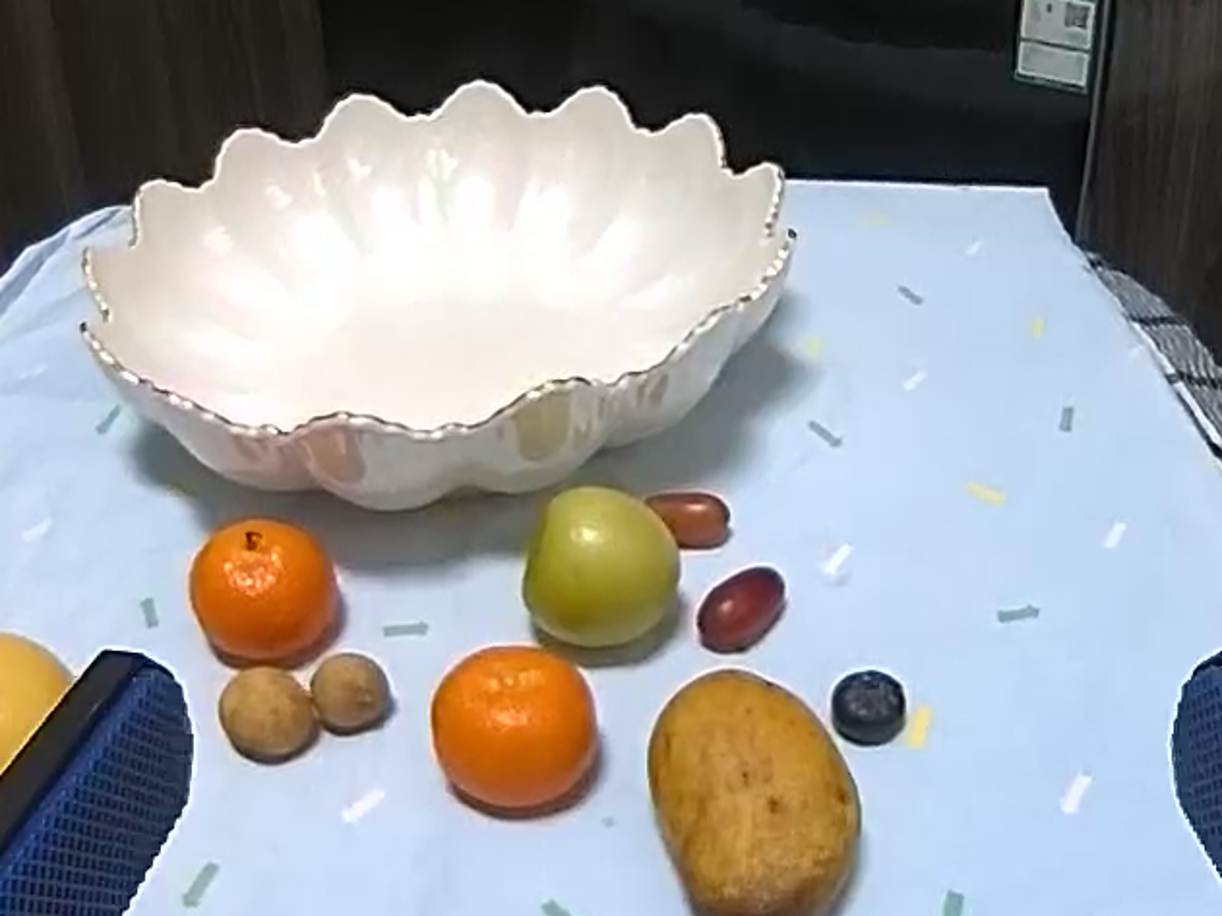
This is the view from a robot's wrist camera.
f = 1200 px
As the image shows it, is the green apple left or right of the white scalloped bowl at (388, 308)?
right
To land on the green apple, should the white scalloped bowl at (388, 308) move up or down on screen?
down
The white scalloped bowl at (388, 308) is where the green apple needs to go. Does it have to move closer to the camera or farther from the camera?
farther
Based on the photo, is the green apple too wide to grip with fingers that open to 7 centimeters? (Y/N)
N
